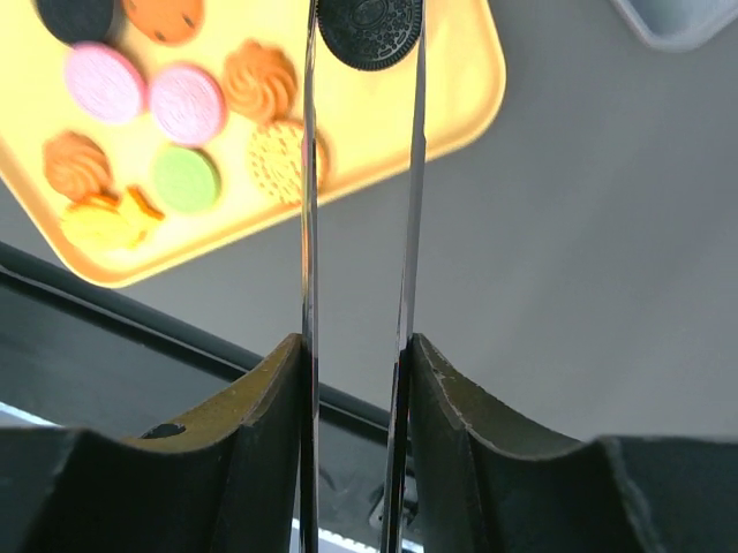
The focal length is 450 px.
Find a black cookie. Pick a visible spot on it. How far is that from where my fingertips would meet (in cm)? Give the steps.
Where the fingertips would meet: pixel (357, 341), depth ≈ 14.9 cm
Black cookie: pixel (371, 29), depth ≈ 15.3 cm
Ahead = object depth - fingertip depth = 15.3 - 14.9 = 0.4 cm
Right of the fingertips ≈ 0.5 cm
Down from the fingertips ≈ -10.6 cm
Straight-line distance = sqrt(ahead^2 + right^2 + down^2) = sqrt(0.4^2 + 0.5^2 + (-10.6)^2) = 10.6 cm
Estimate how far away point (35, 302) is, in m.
0.342
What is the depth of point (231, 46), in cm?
25.0
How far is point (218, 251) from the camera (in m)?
0.306
